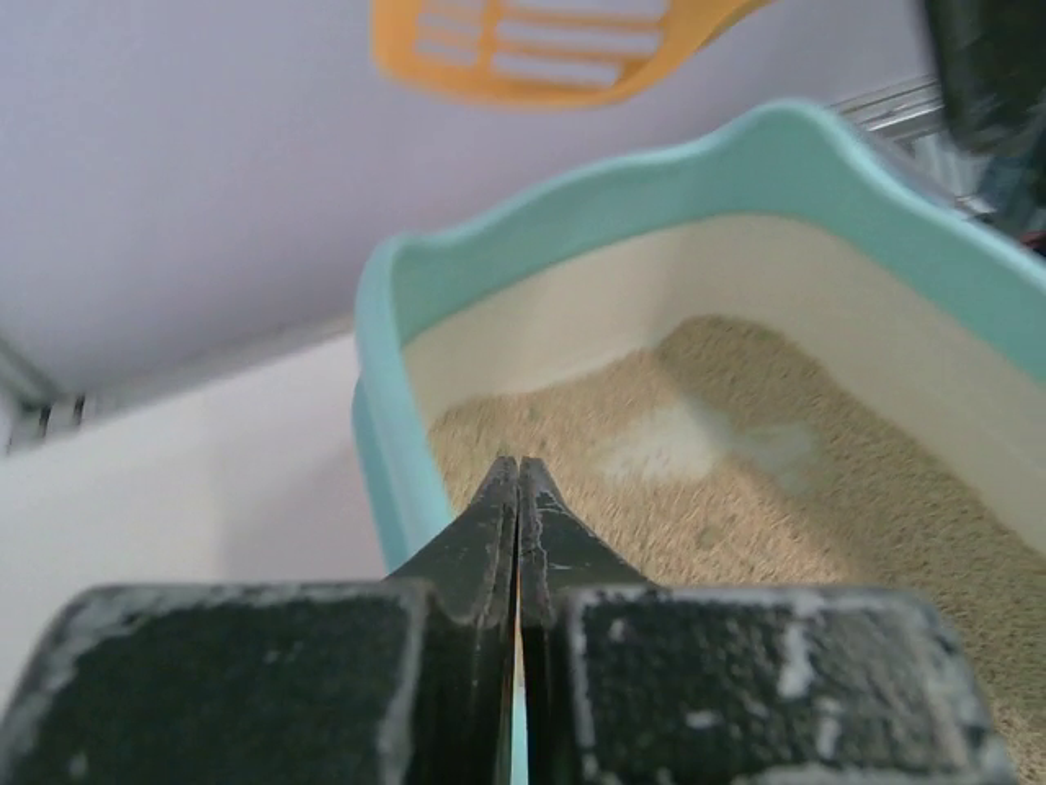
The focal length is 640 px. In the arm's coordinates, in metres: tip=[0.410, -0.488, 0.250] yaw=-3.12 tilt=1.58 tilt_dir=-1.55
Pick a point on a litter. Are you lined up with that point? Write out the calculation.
Litter: at (736, 475)
Where the gripper would land if lowered straight down: (595, 714)
Error right in the image ≈ 0.097 m
Error up in the image ≈ 0.134 m
Image right, in the arm's axes = (cos(yaw), sin(yaw)) = (cos(-3.12), sin(-3.12)) = (-1.000, -0.022)
Image up, in the arm's axes = (-sin(yaw), cos(yaw)) = (0.022, -1.000)
Move = error right * image right + error up * image up = 0.097 * (-1.000, -0.022) + 0.134 * (0.022, -1.000) = (-0.094, -0.136) m
Target = tip + move = (0.410, -0.488) + (-0.094, -0.136) = (0.316, -0.624) m
Length of the move = sqrt((-0.094)^2 + (-0.136)^2) = 0.165 m
Lined up (within 0.02 m)? 0.165 >= 0.02, so no
